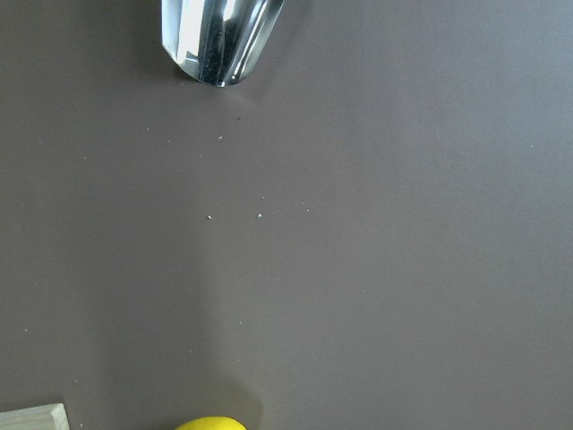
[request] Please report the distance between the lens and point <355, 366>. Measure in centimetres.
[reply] 34.2 cm.
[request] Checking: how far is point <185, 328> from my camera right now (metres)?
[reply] 0.337 m.
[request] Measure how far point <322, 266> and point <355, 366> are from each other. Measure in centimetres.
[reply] 8.8 cm.
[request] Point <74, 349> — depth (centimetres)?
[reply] 33.7 cm.
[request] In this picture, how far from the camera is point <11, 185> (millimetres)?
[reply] 326 mm.
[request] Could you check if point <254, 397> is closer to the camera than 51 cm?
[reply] Yep.
